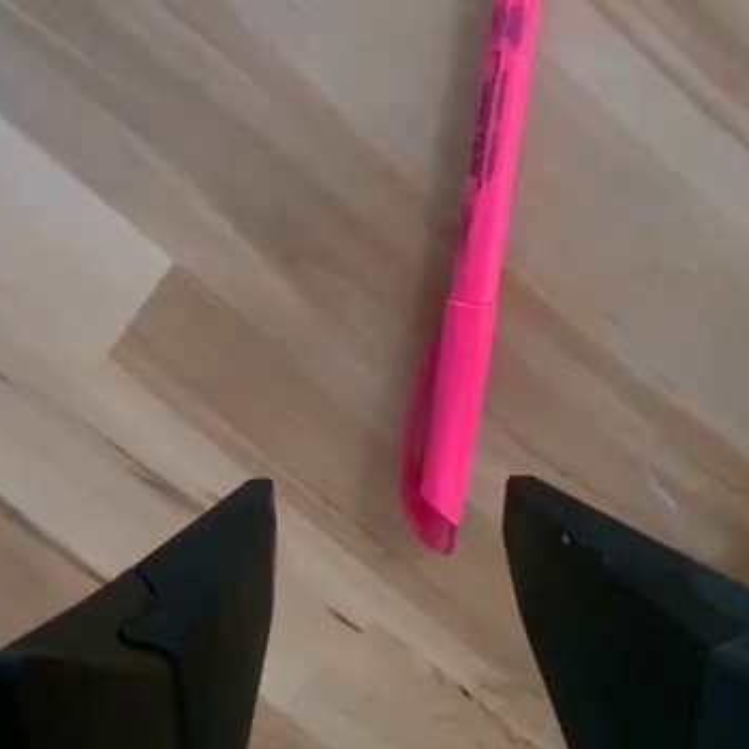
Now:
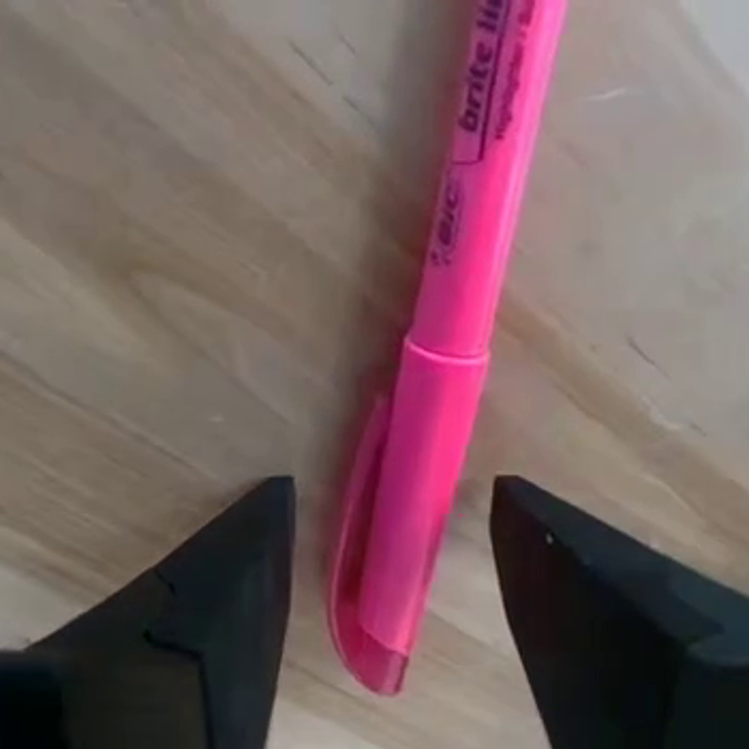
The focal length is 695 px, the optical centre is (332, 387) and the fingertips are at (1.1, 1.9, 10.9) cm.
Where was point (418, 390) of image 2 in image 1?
[454, 329]
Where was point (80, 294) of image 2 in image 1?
[270, 272]
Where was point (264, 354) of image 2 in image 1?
[366, 310]
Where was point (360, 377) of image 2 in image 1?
[422, 329]
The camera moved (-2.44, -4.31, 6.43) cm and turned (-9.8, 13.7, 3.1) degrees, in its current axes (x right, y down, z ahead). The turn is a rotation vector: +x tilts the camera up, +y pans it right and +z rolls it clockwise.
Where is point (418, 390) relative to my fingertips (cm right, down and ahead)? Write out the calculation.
Match in image 1: (454, 329)
Lens distortion: small
With the camera's turn undone = (454, 329) rotated by (9.8, -13.7, -3.1) degrees = (281, 205)
Disparity in y = 205 - 390 = -185 px
Pixels from centre = 205 - 387 = -182 px
Depth = (focal length * move down - pixels from centre * move ahead) / disparity = (695 * (-4.31) - (-182) * 6.43) / (-185) = (-2995.45 - (-1170.26)) / (-185) = -1825.19 / (-185) = 9.9 cm
Right of the camera = (x - centre x) * depth / focal length = (418 - 332) * 9.9 / 695 = 1.2 cm
Down from the camera = (y - centre y) * depth / focal length = (390 - 387) * 9.9 / 695 = 0.0 cm
From the fingertips = (right, down, depth) - fingertips = (1.2, 0.0, 9.9) - (1.1, 1.9, 10.9) = (0.1, -1.9, -1.0) cm
Would closing now pinch that exact spot? no
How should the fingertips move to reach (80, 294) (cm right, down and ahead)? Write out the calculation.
Match in image 1: (270, 272)
Lens distortion: small
With the camera's turn undone = (270, 272) rotated by (9.8, -13.7, -3.1) degrees = (78, 143)
Disparity in y = 143 - 294 = -151 px
Pixels from centre = 143 - 387 = -244 px
Depth = (focal length * move down - pixels from centre * move ahead) / disparity = (695 * (-4.31) - (-244) * 6.43) / (-151) = (-2995.45 - (-1568.92)) / (-151) = -1426.53 / (-151) = 9.4 cm
Right of the camera = (x - centre x) * depth / focal length = (80 - 332) * 9.4 / 695 = -3.4 cm
Down from the camera = (y - centre y) * depth / focal length = (294 - 387) * 9.4 / 695 = -1.3 cm
From the fingertips = (right, down, depth) - fingertips = (-3.4, -1.3, 9.4) - (1.1, 1.9, 10.9) = (-4.5, -3.2, -1.5) cm
Would closing now pinch that exact spot? no
